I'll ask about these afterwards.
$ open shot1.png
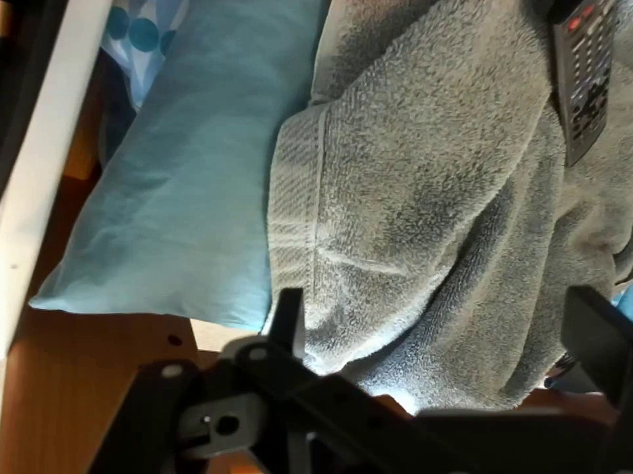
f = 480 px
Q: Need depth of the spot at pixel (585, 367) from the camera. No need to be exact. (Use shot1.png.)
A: 141 mm
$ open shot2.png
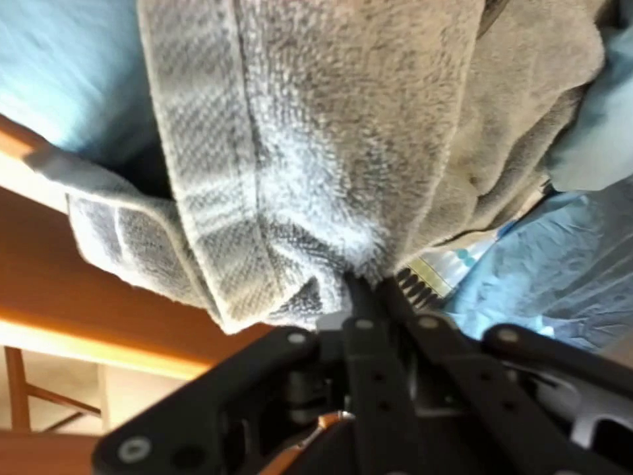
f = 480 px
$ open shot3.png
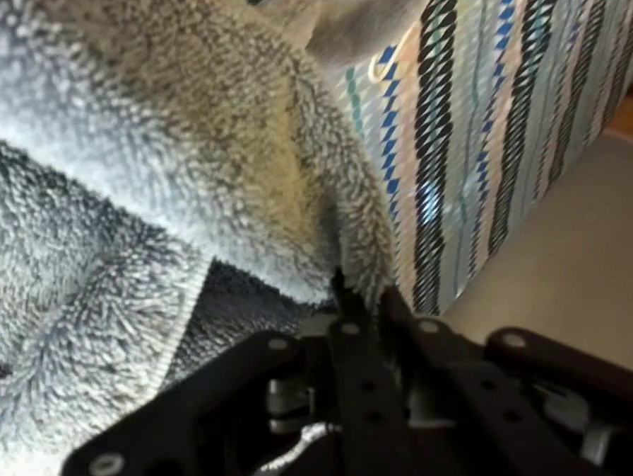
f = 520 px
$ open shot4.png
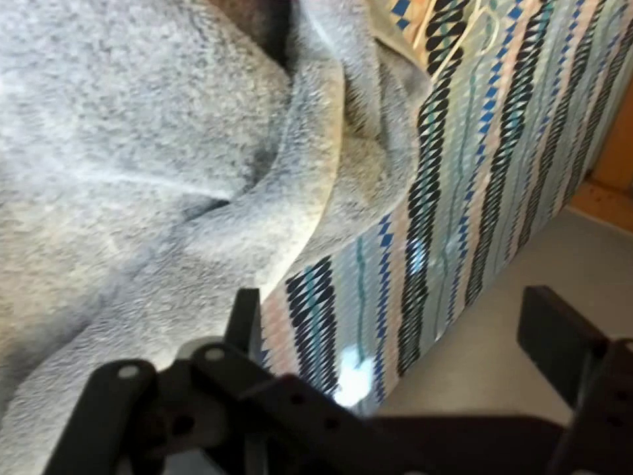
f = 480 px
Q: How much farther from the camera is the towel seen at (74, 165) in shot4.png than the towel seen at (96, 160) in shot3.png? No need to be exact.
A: 62 mm
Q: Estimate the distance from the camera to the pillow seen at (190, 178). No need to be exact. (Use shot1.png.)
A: 234 mm
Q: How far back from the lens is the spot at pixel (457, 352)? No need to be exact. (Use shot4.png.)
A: 1514 mm
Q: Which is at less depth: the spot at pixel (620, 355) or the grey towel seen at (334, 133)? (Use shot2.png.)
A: the grey towel seen at (334, 133)
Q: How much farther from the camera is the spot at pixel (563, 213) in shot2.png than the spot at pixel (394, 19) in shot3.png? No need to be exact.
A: 210 mm
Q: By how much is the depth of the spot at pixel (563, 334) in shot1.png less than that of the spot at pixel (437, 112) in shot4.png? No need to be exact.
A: 646 mm
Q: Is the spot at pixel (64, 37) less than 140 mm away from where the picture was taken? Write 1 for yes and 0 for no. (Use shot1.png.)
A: 0
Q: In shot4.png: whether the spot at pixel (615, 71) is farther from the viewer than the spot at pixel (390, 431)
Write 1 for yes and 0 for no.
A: 1
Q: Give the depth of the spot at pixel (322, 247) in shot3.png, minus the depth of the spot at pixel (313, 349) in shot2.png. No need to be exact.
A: 46 mm
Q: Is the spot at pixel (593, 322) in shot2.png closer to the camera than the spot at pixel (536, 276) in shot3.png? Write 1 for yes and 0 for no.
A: 1
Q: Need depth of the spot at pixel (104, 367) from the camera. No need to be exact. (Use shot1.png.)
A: 351 mm
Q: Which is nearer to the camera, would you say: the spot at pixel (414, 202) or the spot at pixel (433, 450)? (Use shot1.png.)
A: the spot at pixel (433, 450)
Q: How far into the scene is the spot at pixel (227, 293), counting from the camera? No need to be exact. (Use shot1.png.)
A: 283 mm
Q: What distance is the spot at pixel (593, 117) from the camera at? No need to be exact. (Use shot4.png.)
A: 1541 mm
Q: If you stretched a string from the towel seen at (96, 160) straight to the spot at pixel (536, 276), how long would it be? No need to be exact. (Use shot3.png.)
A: 1612 mm
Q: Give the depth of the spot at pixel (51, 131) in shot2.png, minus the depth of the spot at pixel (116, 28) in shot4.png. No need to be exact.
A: 64 mm
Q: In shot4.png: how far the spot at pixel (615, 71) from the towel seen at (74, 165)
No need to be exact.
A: 1640 mm
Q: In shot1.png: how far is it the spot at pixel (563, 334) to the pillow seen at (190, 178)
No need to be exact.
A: 173 mm
